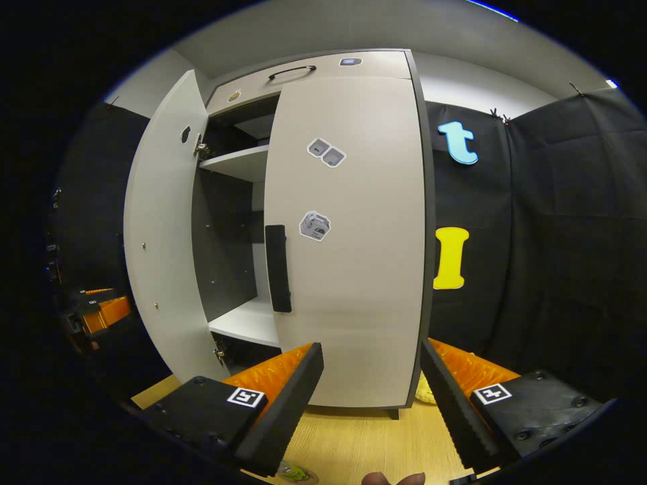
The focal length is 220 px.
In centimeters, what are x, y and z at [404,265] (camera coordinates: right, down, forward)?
(12.2, 3.9, 30.8)

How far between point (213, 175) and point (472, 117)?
1.285 meters

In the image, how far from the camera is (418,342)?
313mm

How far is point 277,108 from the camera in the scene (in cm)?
34.3

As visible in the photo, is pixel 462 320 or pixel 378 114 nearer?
pixel 378 114

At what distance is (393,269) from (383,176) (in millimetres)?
163

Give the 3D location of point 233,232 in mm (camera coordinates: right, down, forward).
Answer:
(-274, -36, 616)

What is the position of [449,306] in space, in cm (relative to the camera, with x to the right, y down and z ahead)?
(59.2, 35.3, 87.0)

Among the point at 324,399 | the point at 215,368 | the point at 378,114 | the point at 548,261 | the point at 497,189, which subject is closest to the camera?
the point at 378,114

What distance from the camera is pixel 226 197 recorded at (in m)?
0.570

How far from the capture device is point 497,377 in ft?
0.192

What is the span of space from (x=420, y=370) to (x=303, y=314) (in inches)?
10.19

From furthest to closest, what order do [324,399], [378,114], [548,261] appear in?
1. [548,261]
2. [324,399]
3. [378,114]

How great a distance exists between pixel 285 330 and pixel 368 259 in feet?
0.708

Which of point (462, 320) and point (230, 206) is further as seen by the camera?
point (462, 320)

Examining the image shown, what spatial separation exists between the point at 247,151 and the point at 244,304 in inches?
19.78

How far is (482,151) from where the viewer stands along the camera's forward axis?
0.802 meters

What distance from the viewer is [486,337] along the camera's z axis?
2.785ft

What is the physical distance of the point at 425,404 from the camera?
0.434m

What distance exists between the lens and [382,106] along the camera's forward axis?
11.68 inches

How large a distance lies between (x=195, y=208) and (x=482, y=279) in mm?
1189

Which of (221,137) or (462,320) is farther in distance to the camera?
(462,320)

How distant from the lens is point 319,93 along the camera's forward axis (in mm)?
321
